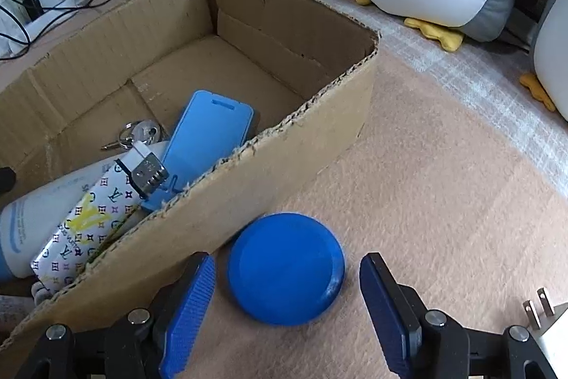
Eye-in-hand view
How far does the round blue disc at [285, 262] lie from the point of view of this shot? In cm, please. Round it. 12 cm.
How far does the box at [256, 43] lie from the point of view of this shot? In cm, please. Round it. 19 cm.
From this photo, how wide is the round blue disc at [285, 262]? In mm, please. 49 mm.
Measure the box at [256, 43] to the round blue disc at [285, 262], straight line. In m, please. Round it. 0.15 m.
